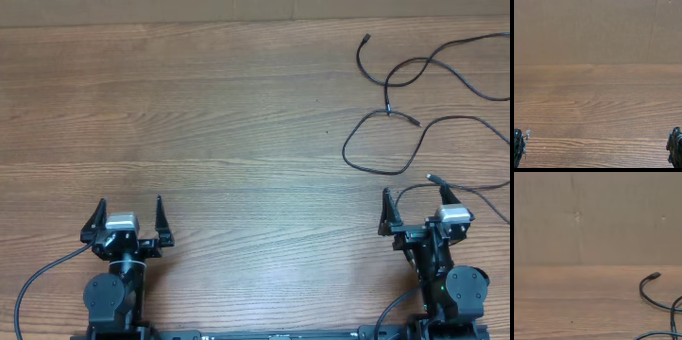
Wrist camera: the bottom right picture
What's the range from the camera to the spot at (x=592, y=178)?
A. 151.3 cm
B. 58.7 cm
C. 94.2 cm
D. 36.6 cm
Answer: B
distance camera the spot at (x=616, y=184)
A. 58.1 cm
B. 38.5 cm
Answer: A
Depth estimate for the spot at (x=562, y=325), please.
A. 10.2 cm
B. 43.5 cm
C. 21.1 cm
Answer: B
When you look at this photo, can you tell me which of the two, the spot at (x=537, y=303) or the spot at (x=560, y=204), is positioned farther away from the camera that took it?
A. the spot at (x=537, y=303)
B. the spot at (x=560, y=204)
Answer: B
Estimate the camera's range to the spot at (x=604, y=264).
A. 92.8 cm
B. 65.2 cm
C. 45.8 cm
Answer: B
